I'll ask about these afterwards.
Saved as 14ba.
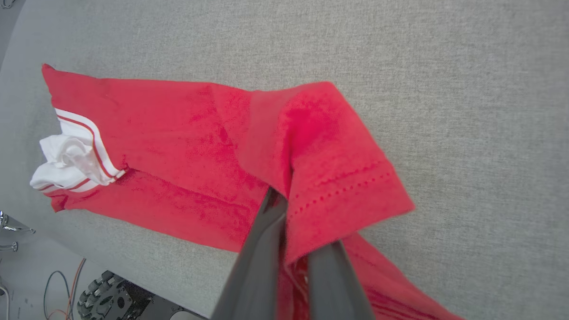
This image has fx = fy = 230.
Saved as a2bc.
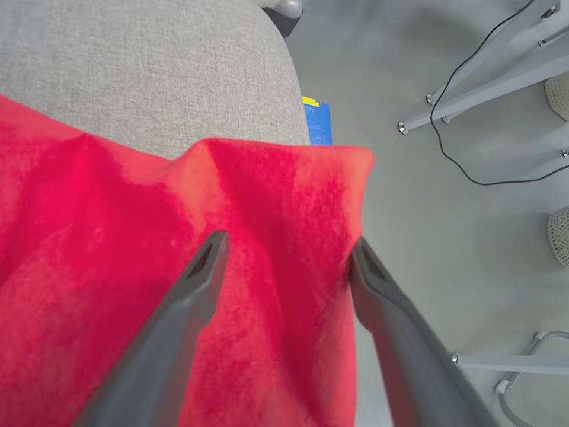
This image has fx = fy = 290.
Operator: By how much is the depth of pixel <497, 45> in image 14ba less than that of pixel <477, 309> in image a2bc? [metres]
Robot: 0.823 metres
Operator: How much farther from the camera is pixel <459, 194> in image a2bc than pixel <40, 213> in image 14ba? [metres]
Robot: 0.762 metres
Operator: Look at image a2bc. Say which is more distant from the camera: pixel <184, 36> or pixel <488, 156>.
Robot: pixel <488, 156>
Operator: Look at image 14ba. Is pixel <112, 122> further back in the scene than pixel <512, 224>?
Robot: yes
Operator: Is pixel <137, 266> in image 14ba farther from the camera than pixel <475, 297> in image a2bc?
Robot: no
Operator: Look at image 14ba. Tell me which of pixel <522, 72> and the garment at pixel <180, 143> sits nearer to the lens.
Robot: pixel <522, 72>
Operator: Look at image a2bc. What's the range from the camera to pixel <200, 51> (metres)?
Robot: 0.223 metres
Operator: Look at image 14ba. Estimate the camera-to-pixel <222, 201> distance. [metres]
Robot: 0.201 metres
